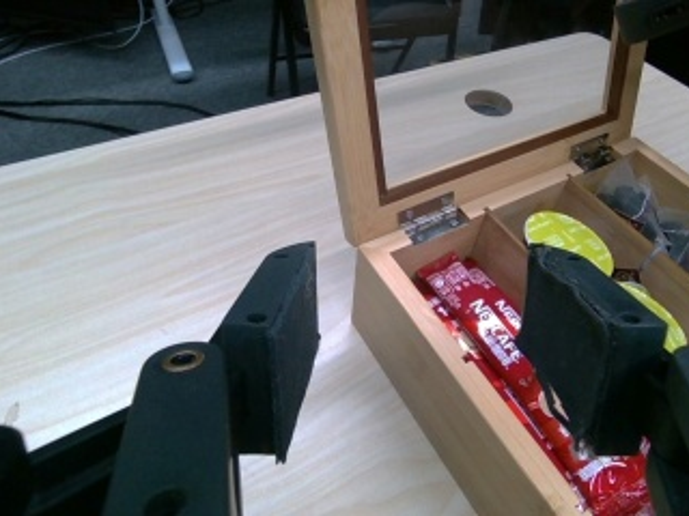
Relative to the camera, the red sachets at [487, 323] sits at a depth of 9 in.
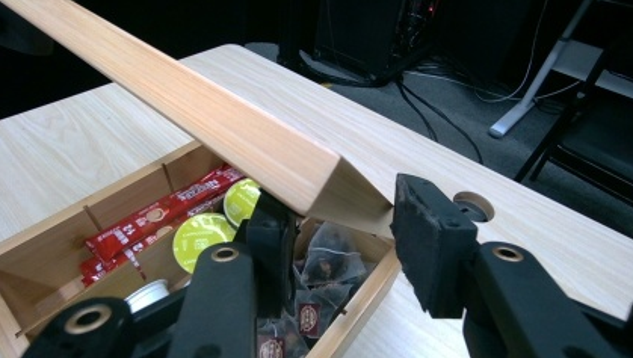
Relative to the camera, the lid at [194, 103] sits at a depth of 3 in.
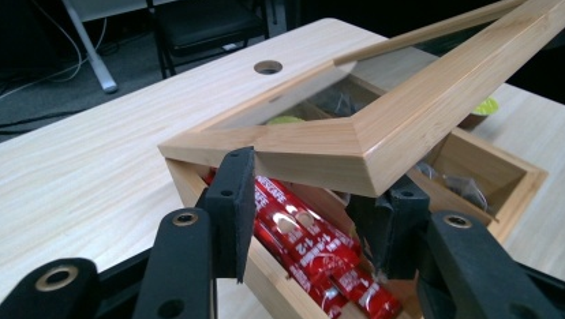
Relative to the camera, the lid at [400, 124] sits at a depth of 3 in.
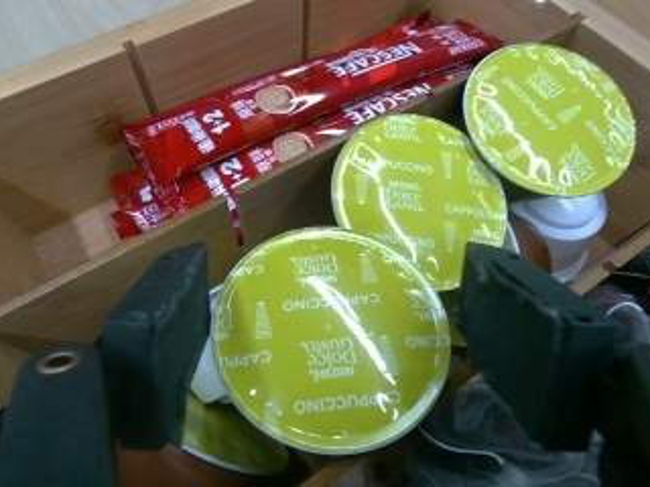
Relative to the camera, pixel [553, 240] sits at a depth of 6 in.
